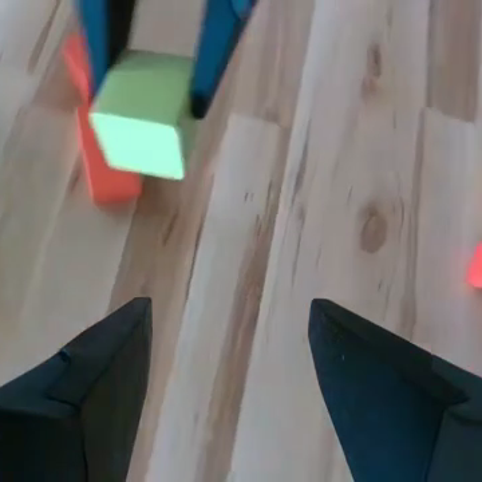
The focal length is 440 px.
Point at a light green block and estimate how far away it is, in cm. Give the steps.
Location: (143, 122)
Edges: (133, 170), (155, 53)
Size in pixels = √((155 - 133)² + (170 - 53)²) = 119 px
Actual size ≈ 4.0 cm
Depth = focal length × actual size / size in pixels = 440 × 4.0 / 119 = 14.8 cm
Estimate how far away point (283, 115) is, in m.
0.29
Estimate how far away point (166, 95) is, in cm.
14.0
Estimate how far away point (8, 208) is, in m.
0.26
